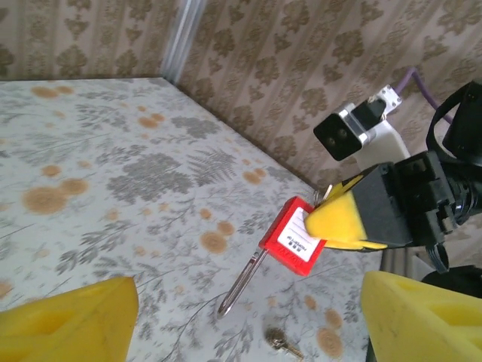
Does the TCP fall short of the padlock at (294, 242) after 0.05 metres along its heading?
Yes
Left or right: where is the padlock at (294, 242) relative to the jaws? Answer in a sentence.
Relative to my fingers, the padlock at (294, 242) is on my right.
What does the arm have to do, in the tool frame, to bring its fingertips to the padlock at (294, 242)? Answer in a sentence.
Measured from the fingertips in the end effector's frame, the padlock at (294, 242) lies 0.034 metres to the right, 0.057 metres down and 0.098 metres forward.
